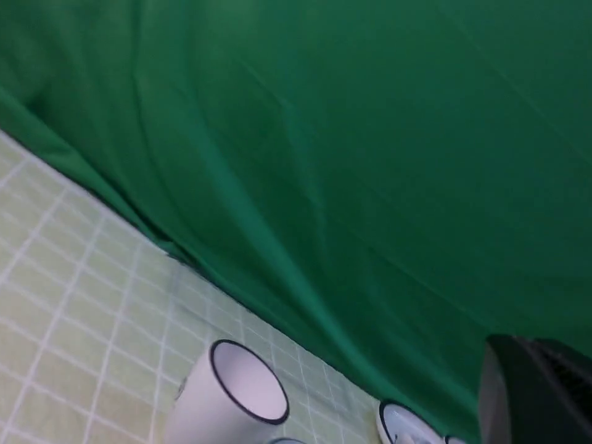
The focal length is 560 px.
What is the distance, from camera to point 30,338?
0.393 meters

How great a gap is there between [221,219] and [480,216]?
0.326 m

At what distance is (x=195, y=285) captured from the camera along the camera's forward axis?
63.9 cm

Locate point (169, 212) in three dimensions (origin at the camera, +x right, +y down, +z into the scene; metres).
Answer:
(-0.146, -0.011, 0.649)

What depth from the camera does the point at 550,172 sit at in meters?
0.685

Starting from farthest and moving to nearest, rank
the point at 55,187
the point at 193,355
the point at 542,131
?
1. the point at 542,131
2. the point at 55,187
3. the point at 193,355

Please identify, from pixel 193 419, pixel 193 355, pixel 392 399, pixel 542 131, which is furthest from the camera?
pixel 392 399

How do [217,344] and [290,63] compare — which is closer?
[217,344]

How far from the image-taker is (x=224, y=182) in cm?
64.5

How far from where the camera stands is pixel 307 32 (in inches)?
23.63

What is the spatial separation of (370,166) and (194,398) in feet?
1.222

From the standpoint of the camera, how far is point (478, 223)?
2.313ft

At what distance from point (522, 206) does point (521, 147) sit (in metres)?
0.080

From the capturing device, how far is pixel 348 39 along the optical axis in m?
0.606

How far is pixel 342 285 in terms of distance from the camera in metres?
0.719

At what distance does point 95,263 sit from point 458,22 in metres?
0.452

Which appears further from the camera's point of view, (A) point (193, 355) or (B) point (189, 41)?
(B) point (189, 41)

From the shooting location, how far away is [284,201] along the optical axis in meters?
0.668

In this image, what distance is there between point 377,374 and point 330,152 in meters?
0.326

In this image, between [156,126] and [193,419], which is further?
[156,126]

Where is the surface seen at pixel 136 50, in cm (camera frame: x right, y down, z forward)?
(-16.5, -17.9, 59.1)

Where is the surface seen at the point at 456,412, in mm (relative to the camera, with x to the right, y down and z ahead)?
(236, 281, 810)

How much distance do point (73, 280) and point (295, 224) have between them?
27.9 centimetres
